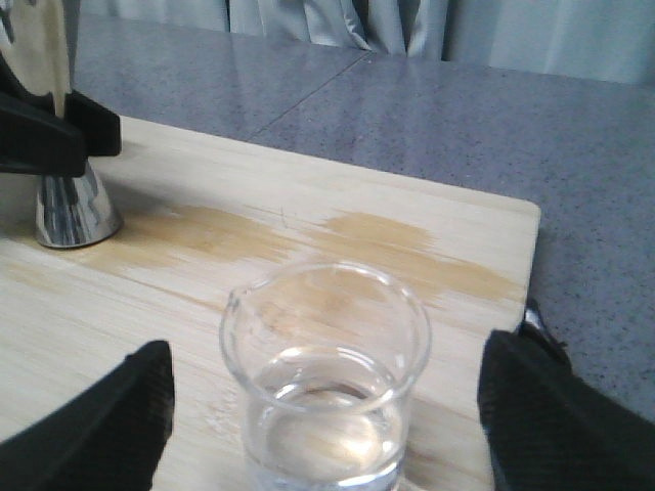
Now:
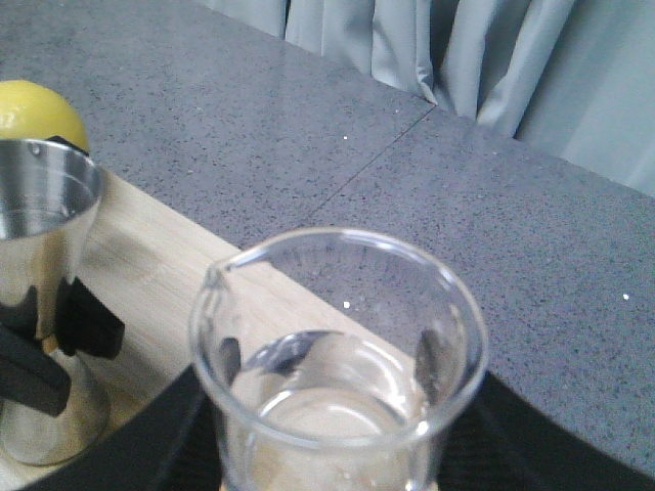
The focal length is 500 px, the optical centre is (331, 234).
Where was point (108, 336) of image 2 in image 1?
[109, 125]
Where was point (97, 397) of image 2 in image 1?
[110, 202]
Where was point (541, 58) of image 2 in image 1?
out of view
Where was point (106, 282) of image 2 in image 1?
[105, 162]
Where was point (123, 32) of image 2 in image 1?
[88, 45]
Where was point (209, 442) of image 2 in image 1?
on the gripper
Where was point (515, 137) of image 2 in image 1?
[442, 58]
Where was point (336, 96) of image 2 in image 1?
[281, 57]
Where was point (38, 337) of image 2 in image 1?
[56, 115]
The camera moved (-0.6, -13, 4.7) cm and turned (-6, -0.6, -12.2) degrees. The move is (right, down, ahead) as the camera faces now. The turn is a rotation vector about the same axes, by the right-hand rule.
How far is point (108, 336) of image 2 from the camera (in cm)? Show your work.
In image 1: (109, 125)
Lens distortion: small
Without the rotation = (109, 125) rotated by (6, 0.6, 12.2) degrees = (142, 24)
Parallax in y = 24 - 336 = -312 px
Pixels from centre = 24 - 234 = -210 px
Depth = (focal length * move down - pixels from centre * move ahead) / parallax = (500 * (-13) - (-210) * 4.7) / (-312) = (-6500 - (-987)) / (-312) = -5513 / (-312) = 17.7 cm
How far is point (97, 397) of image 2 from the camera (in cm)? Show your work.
In image 1: (110, 202)
Lens distortion: small
Without the rotation = (110, 202) rotated by (6, 0.6, 12.2) degrees = (130, 103)
Parallax in y = 103 - 397 = -294 px
Pixels from centre = 103 - 234 = -131 px
Depth = (focal length * move down - pixels from centre * move ahead) / parallax = (500 * (-13) - (-131) * 4.7) / (-294) = (-6500 - (-615.7)) / (-294) = -5884.3 / (-294) = 20.0 cm
